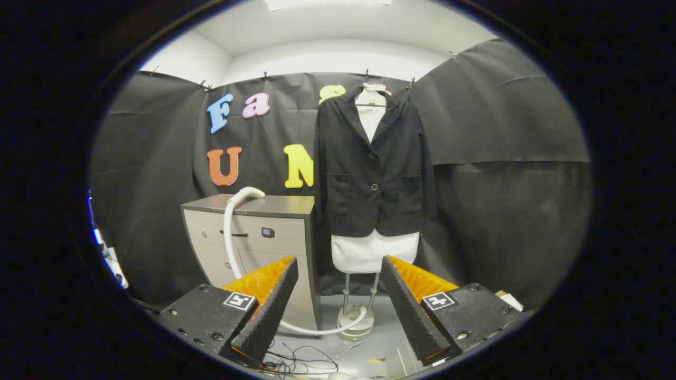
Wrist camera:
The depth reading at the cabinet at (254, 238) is 19.1 inches.
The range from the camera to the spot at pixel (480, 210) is 22.7 inches.
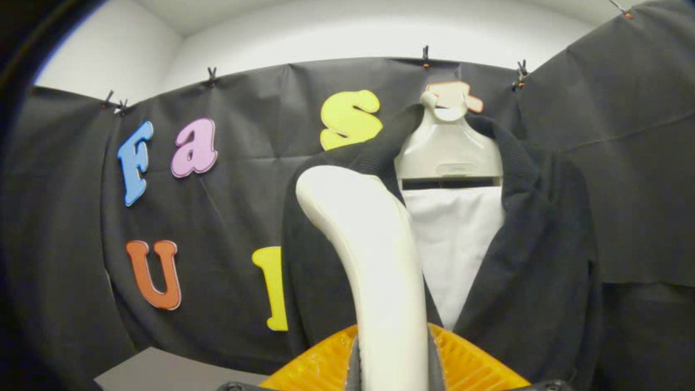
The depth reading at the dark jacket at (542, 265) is 9.2 inches.
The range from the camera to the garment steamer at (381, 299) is 4.0 inches.
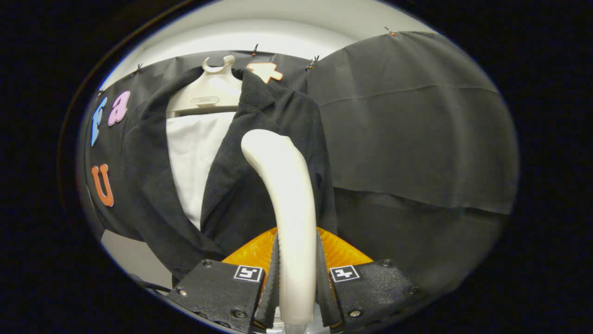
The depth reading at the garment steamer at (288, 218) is 4.1 inches.
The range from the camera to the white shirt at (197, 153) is 6.6 inches.
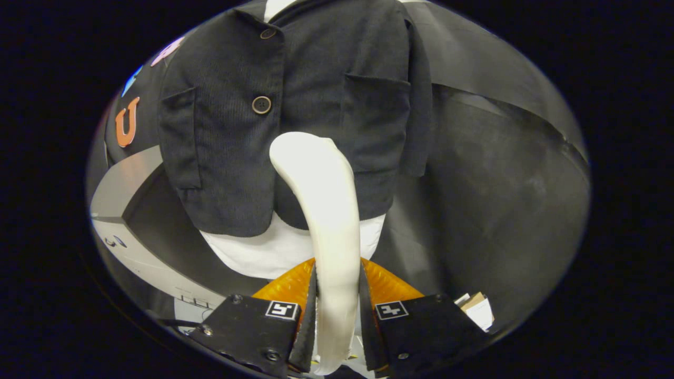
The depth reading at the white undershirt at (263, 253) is 9.9 inches.
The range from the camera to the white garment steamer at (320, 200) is 4.5 inches.
